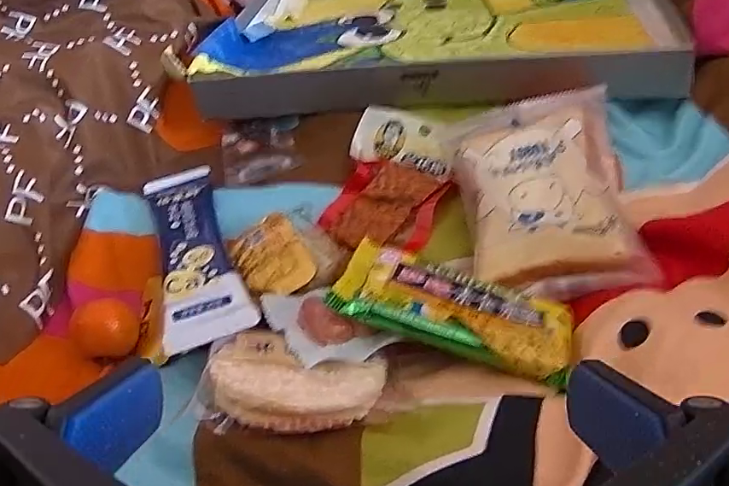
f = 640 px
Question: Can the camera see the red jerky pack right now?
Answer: Yes.

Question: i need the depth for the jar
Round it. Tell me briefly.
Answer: The camera can't see the jar from here.

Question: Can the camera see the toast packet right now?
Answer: Yes.

